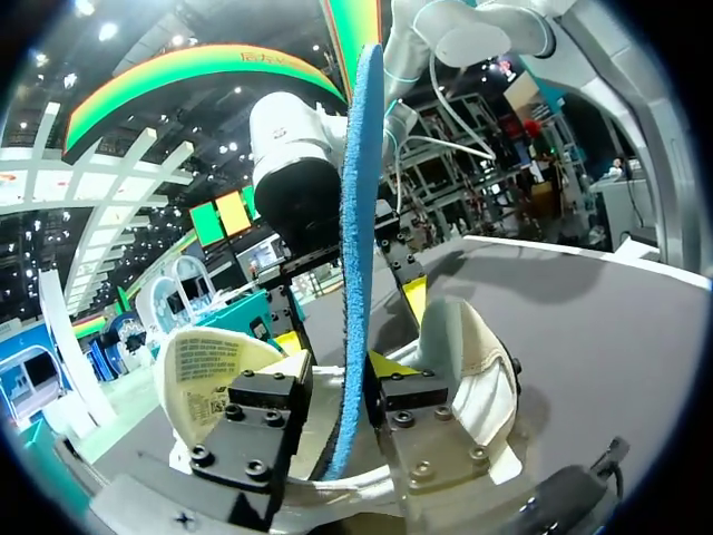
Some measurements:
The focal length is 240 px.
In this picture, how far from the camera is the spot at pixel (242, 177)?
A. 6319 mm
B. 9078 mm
A.
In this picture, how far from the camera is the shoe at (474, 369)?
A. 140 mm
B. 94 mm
B.
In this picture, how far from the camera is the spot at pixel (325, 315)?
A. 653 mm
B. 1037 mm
A.
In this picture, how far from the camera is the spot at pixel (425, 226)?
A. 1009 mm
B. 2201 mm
B.
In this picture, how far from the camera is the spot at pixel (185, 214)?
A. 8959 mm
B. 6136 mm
B.
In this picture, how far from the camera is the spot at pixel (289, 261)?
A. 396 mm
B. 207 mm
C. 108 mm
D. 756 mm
B.
